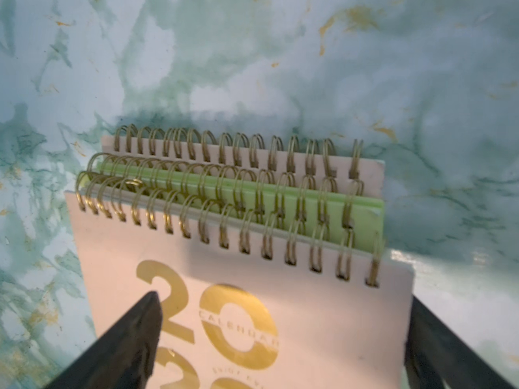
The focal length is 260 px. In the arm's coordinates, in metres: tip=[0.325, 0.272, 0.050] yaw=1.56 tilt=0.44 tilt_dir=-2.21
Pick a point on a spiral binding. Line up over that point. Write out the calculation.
Spiral binding: pixel (94, 199)
Where the gripper would land: (272, 306)
Error right in the image ≈ -0.083 m
Error up in the image ≈ 0.027 m
Image right, in the arm's axes = (cos(yaw), sin(yaw)) = (cos(1.56), sin(1.56)) = (0.011, 1.000)
Image up, in the arm's axes = (-sin(yaw), cos(yaw)) = (-1.000, 0.011)
Move = error right · image right + error up · image up = -0.083 · (0.011, 1.000) + 0.027 · (-1.000, 0.011) = (-0.028, -0.083) m
New position = tip + move = (0.325, 0.272) + (-0.028, -0.083) = (0.297, 0.189) m
Length of the move = √((-0.028)² + (-0.083)²) = 0.088 m
Already lined up (within 0.02 m)? 0.088 ≥ 0.02, so no
